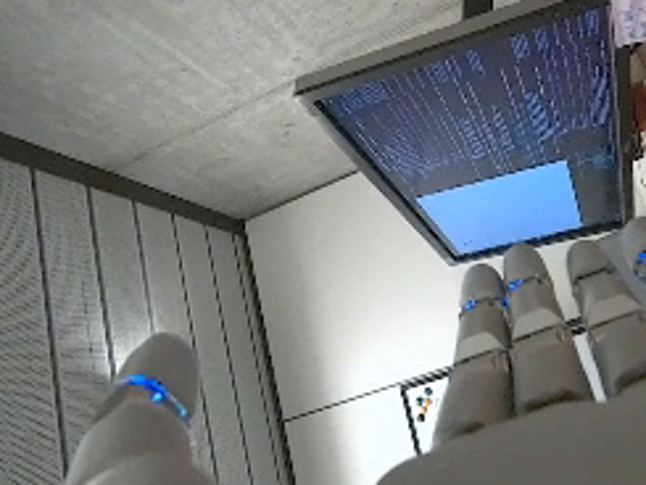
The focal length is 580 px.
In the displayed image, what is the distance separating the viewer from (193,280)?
2353 mm

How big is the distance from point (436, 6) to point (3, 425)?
151.2 centimetres

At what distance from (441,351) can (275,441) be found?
0.76 metres

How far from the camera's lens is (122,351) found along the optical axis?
1924 millimetres

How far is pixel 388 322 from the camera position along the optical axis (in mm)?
2391

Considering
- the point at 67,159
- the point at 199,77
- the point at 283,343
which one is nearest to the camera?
the point at 199,77

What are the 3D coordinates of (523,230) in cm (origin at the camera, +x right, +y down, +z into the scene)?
(37.7, -2.0, 104.2)

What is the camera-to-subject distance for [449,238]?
106.4cm

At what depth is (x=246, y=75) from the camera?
1.82 metres

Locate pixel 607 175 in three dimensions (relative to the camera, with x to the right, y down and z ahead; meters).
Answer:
(0.453, -0.098, 0.866)

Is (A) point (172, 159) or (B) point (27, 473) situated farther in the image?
(A) point (172, 159)

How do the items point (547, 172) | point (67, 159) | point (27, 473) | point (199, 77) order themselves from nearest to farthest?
1. point (547, 172)
2. point (27, 473)
3. point (199, 77)
4. point (67, 159)

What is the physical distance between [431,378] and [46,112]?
4.583 ft

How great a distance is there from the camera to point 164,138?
2037mm

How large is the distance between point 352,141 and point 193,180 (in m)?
1.68

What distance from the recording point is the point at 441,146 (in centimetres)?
78.5

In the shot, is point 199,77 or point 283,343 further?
point 283,343

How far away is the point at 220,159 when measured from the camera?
2.26 meters

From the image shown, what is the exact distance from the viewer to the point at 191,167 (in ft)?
7.42

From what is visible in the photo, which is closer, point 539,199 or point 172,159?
point 539,199

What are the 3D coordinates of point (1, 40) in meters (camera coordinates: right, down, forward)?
(-0.727, -0.429, 1.501)

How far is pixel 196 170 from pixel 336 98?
1.67m

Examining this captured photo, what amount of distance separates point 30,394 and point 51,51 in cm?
79.1
